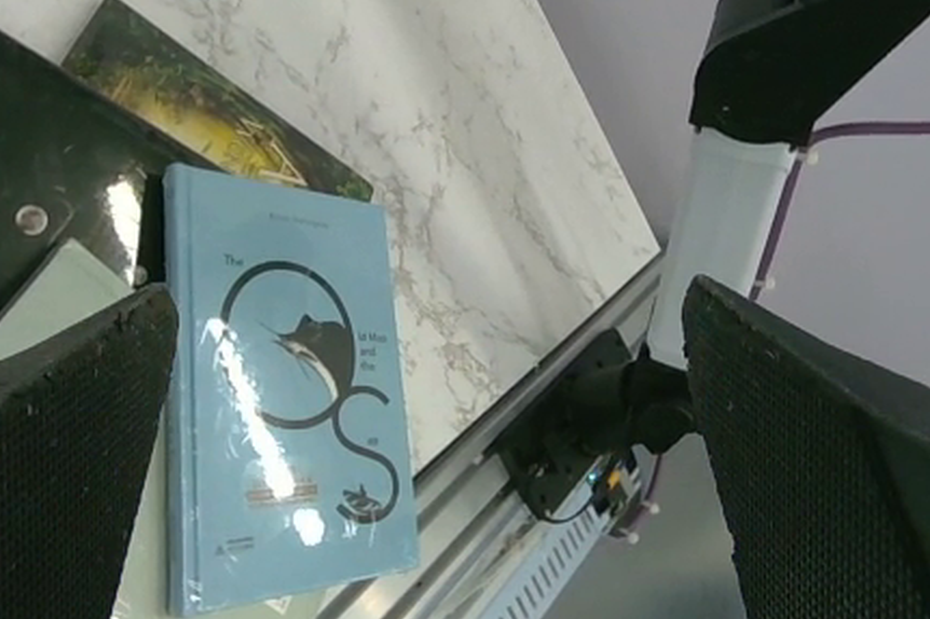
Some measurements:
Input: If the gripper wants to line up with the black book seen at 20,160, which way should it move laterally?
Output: Left.
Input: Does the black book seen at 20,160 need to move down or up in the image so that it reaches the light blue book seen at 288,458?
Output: Down.
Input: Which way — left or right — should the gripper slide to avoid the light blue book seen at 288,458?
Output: Right.
